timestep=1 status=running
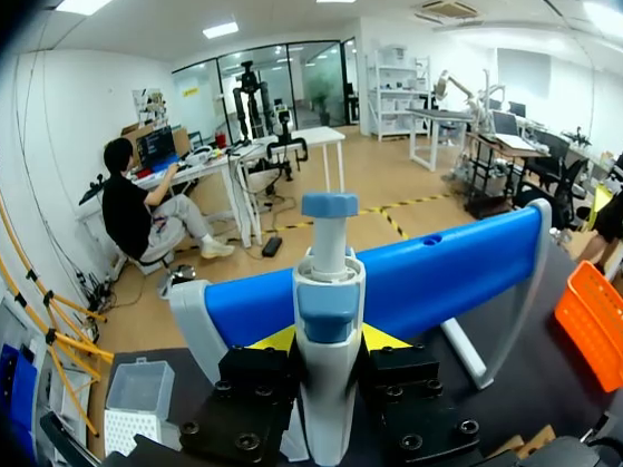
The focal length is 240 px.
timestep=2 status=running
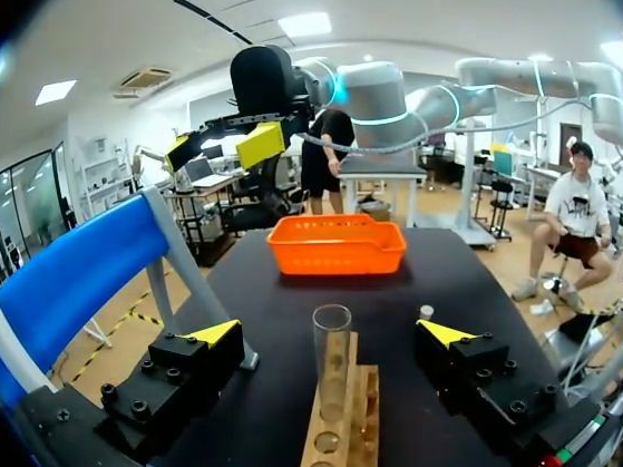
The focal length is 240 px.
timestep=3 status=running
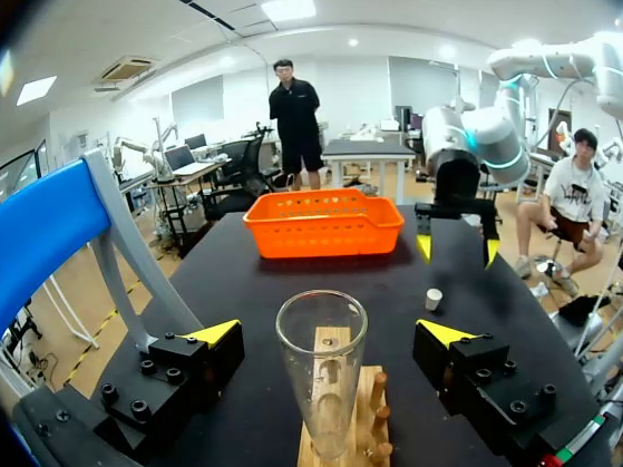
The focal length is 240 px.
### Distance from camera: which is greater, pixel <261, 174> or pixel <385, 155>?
pixel <261, 174>

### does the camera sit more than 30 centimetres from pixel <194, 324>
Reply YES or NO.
NO.

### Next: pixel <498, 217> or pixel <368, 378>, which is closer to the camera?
pixel <368, 378>

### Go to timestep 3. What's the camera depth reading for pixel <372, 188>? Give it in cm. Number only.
224.8

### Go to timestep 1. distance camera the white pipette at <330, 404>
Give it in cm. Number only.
9.0

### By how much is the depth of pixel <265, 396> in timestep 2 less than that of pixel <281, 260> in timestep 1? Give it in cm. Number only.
144.3

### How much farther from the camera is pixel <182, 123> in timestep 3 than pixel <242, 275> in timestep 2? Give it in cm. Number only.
438.1

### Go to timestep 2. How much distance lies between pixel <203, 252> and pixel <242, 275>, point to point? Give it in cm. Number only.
203.6

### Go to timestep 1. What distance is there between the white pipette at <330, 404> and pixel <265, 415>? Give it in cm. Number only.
4.3

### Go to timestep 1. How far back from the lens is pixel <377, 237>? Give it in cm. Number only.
176.9

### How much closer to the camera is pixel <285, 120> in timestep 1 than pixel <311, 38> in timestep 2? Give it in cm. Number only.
142.6

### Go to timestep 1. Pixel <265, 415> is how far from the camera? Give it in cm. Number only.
6.0

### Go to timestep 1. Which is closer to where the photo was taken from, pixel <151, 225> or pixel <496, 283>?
pixel <496, 283>

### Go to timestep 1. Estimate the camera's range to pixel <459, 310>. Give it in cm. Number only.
14.1

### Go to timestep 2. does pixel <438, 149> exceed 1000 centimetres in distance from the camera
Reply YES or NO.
NO.

